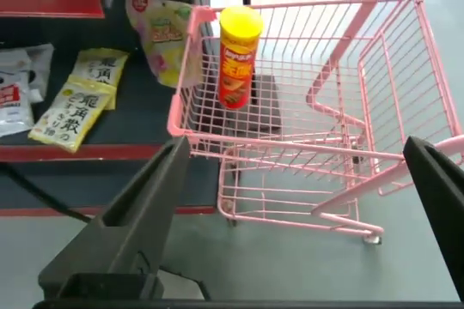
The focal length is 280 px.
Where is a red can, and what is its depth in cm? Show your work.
Position in the image: (239, 56)
Endpoints: (220, 57), (255, 58)
Size in pixels = sqrt((255 - 220)^2 + (58 - 57)^2) = 35 px
Physical size ≈ 5.9 cm
Distance = focal length * physical size / size in pixels = 280 * 5.9 / 35 = 47.2 cm
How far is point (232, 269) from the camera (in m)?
1.039
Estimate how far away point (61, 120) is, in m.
0.665
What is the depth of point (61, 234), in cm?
105.2
